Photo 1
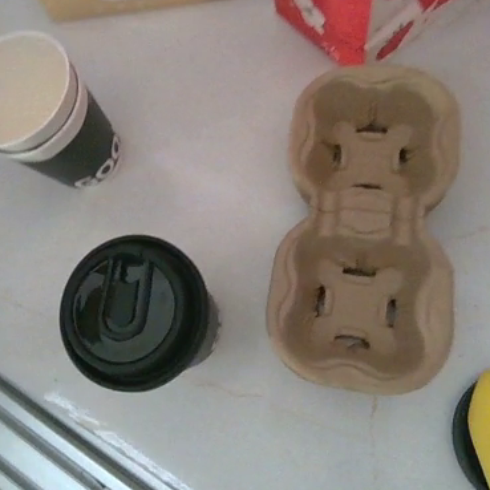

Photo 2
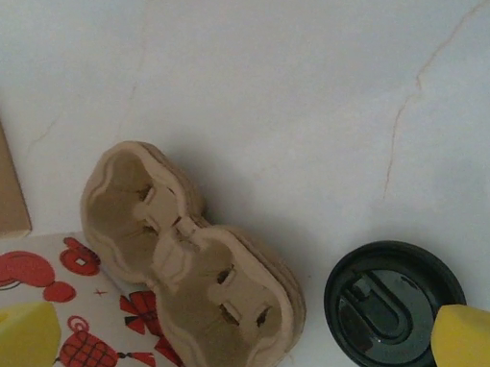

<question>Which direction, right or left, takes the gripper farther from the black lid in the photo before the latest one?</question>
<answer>right</answer>
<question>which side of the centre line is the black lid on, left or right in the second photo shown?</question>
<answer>right</answer>
